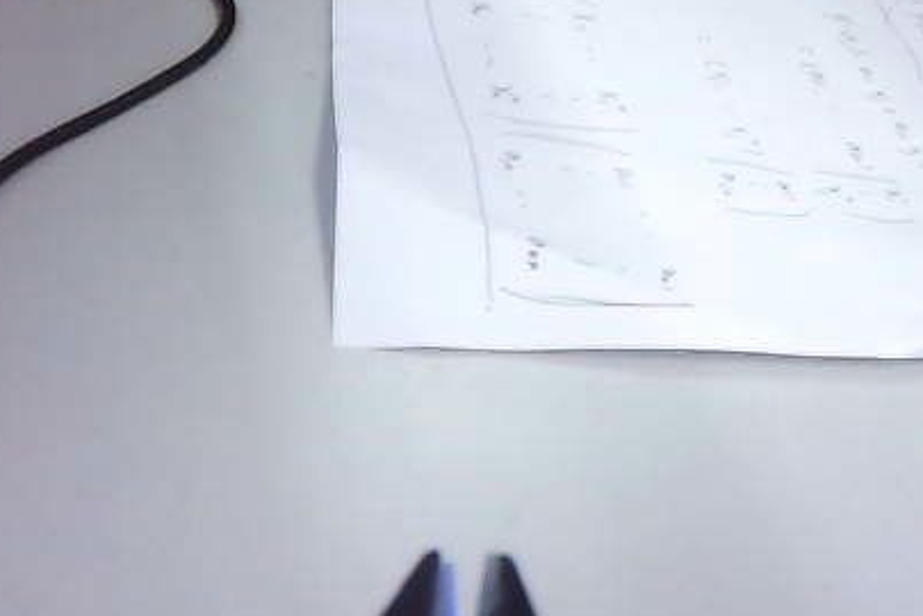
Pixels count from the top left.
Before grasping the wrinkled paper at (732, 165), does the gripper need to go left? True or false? False.
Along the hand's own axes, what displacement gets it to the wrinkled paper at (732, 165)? Right: 5.9 cm; down: 8.2 cm; forward: 22.0 cm.
